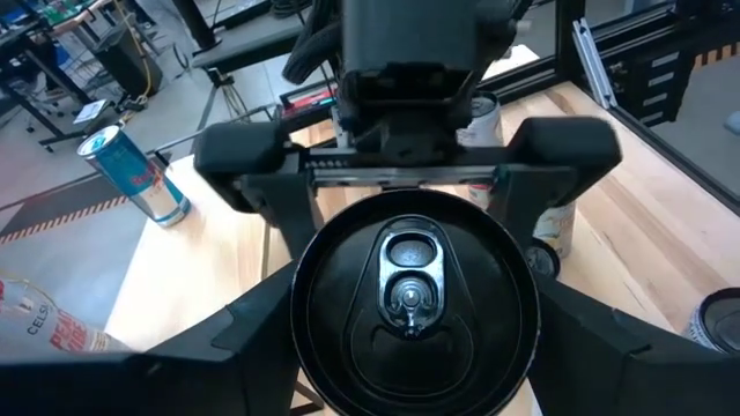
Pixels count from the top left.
the surface at (115, 102) distance from viewpoint: 382.4 cm
deeper of the surface at (231, 84) and the surface at (648, 350): the surface at (231, 84)
the surface at (17, 217) z-depth: 295.9 cm
the surface at (115, 102) distance from the surface at (345, 287): 472.3 cm
